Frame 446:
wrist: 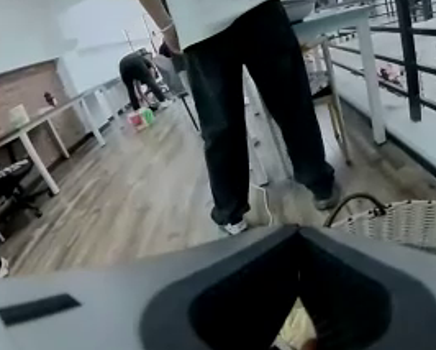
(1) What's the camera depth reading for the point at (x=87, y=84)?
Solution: Roughly 418 centimetres.
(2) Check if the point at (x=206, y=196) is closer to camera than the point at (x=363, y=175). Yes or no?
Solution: No
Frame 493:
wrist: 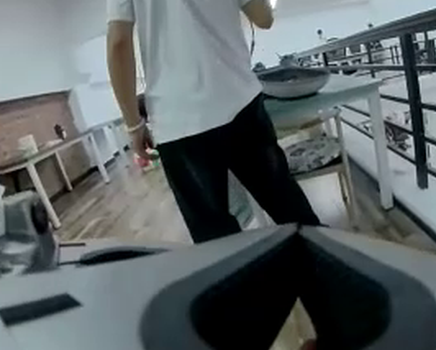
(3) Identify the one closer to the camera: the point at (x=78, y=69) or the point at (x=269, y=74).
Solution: The point at (x=269, y=74) sits closer.
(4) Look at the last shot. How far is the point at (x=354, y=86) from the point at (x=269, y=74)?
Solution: They're about 50 centimetres apart.
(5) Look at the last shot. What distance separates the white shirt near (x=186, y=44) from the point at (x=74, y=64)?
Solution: Looks like 410 centimetres.
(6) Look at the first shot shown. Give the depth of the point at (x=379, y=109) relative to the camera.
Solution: Roughly 100 centimetres from the viewpoint.
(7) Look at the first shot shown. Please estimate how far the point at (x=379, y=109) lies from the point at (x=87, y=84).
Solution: Close to 458 centimetres.
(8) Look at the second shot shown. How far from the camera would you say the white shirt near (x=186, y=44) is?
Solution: Somewhere near 70 centimetres.
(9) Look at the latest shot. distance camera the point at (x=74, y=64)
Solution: Somewhere near 383 centimetres.
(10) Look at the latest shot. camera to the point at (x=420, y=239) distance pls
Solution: About 90 centimetres from the camera.
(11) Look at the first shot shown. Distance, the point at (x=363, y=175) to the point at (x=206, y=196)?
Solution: Around 89 centimetres, point to point.
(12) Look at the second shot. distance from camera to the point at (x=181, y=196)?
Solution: Close to 90 centimetres.
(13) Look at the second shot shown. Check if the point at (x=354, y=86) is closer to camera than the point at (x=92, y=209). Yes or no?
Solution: Yes
